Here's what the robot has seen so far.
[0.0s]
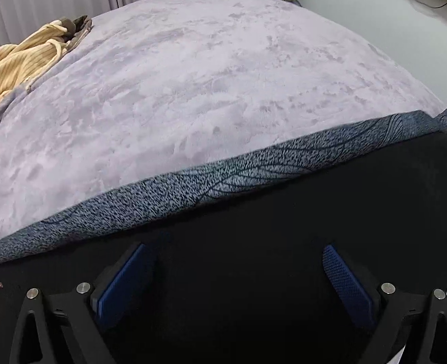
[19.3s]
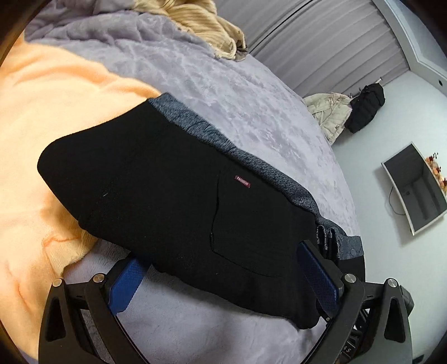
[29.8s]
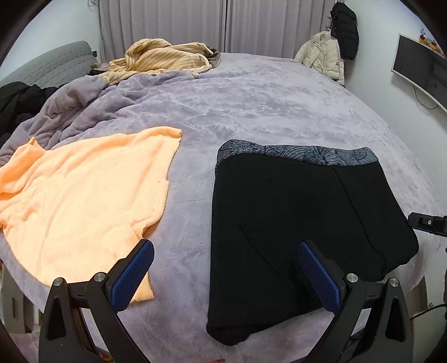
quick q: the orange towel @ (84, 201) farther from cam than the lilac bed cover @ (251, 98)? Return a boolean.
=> false
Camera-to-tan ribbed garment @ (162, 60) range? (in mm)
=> 636
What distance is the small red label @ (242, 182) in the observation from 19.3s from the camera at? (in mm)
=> 200
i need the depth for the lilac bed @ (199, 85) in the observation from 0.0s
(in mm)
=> 228
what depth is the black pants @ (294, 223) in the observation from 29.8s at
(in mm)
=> 146
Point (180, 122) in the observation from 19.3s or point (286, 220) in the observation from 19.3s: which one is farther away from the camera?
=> point (286, 220) in the observation from 19.3s
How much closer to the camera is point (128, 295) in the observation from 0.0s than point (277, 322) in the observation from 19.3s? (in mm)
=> 67
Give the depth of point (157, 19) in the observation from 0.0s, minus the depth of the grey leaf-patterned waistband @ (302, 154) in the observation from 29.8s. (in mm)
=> 265
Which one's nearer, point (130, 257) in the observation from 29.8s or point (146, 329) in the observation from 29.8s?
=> point (130, 257) in the observation from 29.8s
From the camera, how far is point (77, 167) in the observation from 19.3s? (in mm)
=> 95
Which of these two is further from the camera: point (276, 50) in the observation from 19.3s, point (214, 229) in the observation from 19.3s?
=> point (276, 50) in the observation from 19.3s
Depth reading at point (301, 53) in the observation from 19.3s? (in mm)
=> 1222
